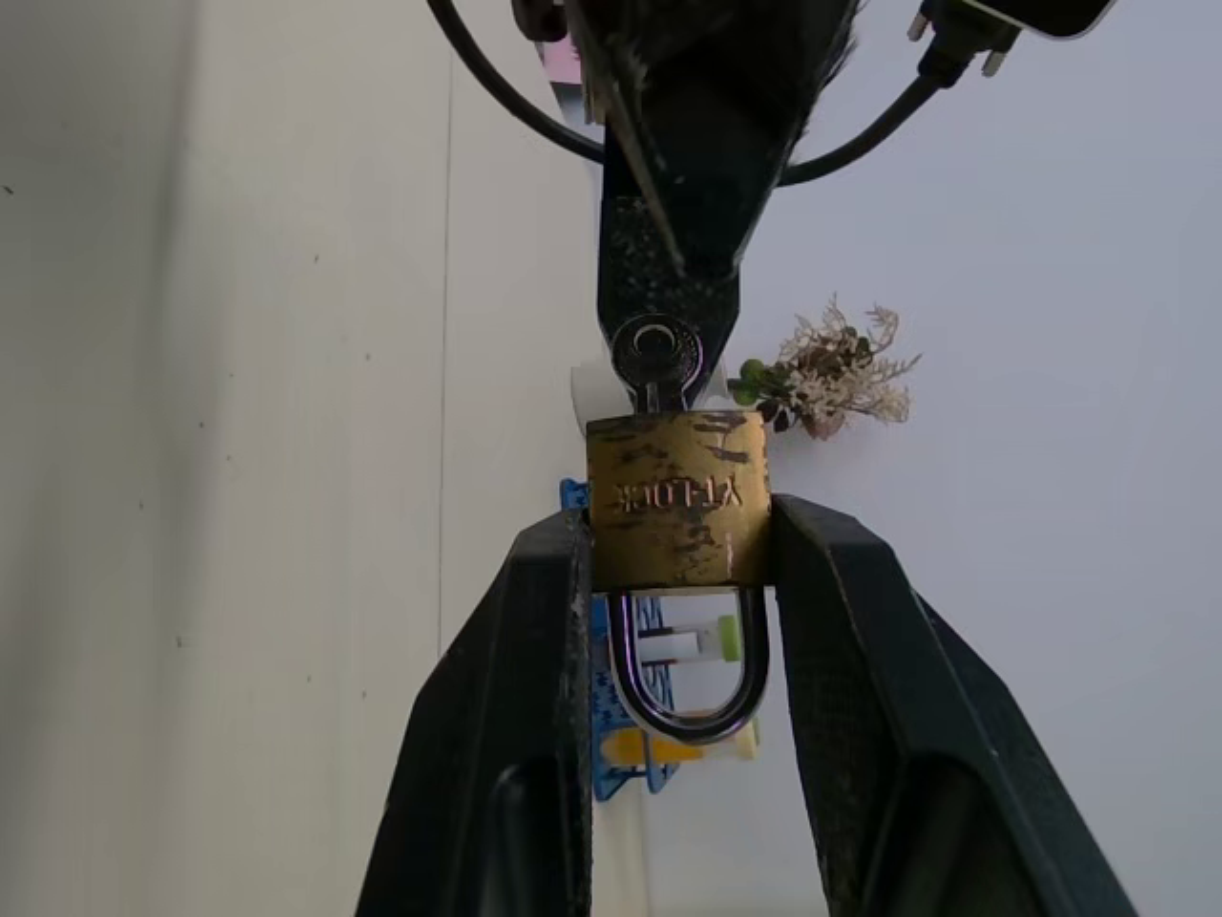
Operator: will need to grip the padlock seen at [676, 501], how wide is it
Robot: 24mm
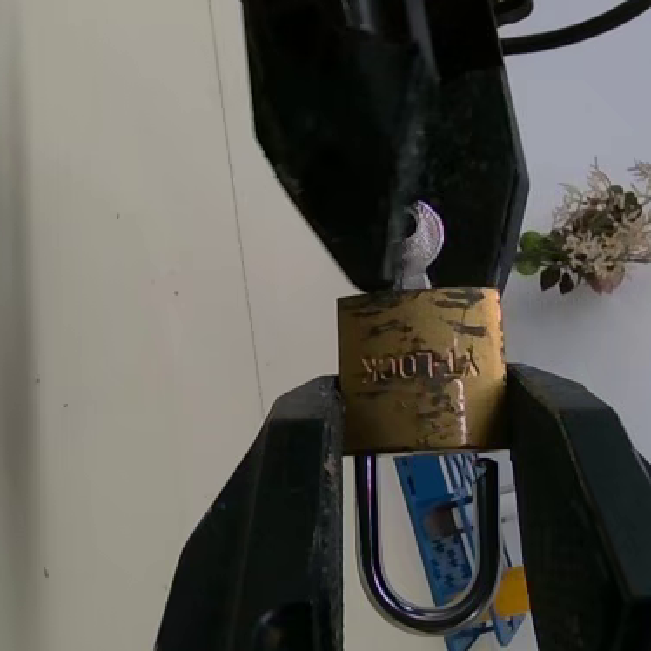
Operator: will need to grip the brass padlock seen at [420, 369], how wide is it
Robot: 24mm
